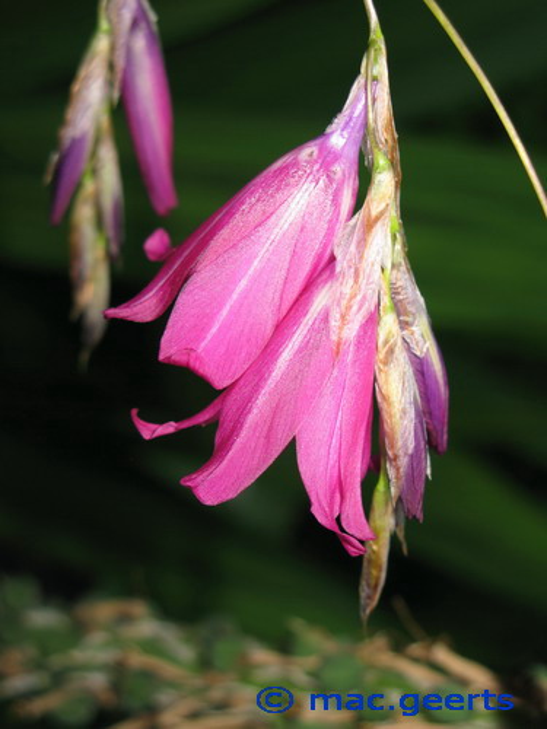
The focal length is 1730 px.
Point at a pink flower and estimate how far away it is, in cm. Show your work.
Pixel: (302, 401)
Edge pixels: (232, 497), (361, 217)
Span in the image = √((361 - 232)² + (497 - 217)²) = 308 px
Physical span ≈ 3.4 cm
Depth = focal length × physical span / span in the image = 1730 × 3.4 / 308 = 19.1 cm
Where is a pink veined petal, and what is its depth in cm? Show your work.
Pixel: (340, 439)
Edge pixels: (346, 547), (375, 311)
Span in the image = √((375 - 346)² + (547 - 311)²) = 238 px
Physical span ≈ 2.6 cm
Depth = focal length × physical span / span in the image = 1730 × 2.6 / 238 = 18.9 cm
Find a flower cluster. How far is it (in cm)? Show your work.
Pixel: (308, 330)
Edge pixels: (369, 605), (374, 32)
Span in the image = √((374 - 369)² + (605 - 32)²) = 573 px
Physical span ≈ 6.3 cm
Depth = focal length × physical span / span in the image = 1730 × 6.3 / 573 = 19.0 cm
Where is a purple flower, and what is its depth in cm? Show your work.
Pixel: (255, 254)
Edge pixels: (168, 359), (363, 94)
Span in the image = √((363 - 168)² + (359 - 94)²) = 329 px
Physical span ≈ 3.7 cm
Depth = focal length × physical span / span in the image = 1730 × 3.7 / 329 = 19.5 cm
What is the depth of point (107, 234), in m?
0.242
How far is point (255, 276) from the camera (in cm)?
18.9
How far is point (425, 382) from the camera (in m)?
0.194
